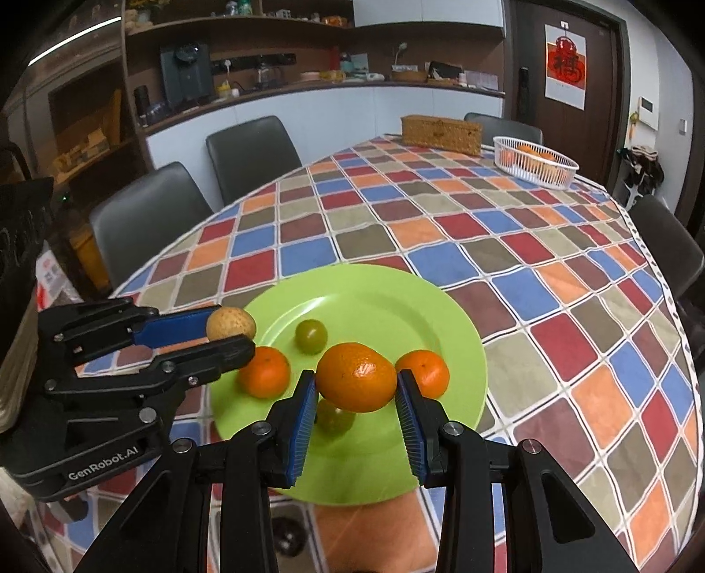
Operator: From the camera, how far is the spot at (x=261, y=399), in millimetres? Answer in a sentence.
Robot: In camera coordinates, the spot at (x=261, y=399) has a depth of 190 mm.
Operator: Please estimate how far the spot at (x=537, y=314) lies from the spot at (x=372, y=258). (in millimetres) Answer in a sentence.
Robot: The real-world distance between the spot at (x=537, y=314) and the spot at (x=372, y=258) is approximately 200 mm.
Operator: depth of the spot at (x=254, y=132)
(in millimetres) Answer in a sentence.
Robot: From the viewpoint of this photo, the spot at (x=254, y=132) is 867 mm away.
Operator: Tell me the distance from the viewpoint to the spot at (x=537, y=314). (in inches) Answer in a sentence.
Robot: The spot at (x=537, y=314) is at a depth of 9.4 in.
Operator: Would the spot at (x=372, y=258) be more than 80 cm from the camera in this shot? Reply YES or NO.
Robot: NO
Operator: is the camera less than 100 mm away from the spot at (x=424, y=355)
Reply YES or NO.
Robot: NO
